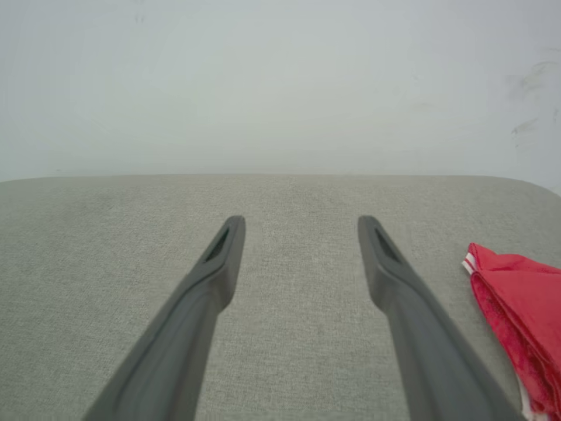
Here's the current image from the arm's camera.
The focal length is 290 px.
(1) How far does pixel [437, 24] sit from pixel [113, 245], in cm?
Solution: 61.5 cm
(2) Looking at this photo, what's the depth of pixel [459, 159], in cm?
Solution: 59.1 cm
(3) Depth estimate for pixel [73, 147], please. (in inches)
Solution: 29.6 in
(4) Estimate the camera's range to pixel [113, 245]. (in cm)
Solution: 35.5 cm
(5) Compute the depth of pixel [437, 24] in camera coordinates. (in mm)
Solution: 472 mm
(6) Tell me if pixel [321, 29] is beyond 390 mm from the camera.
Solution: Yes
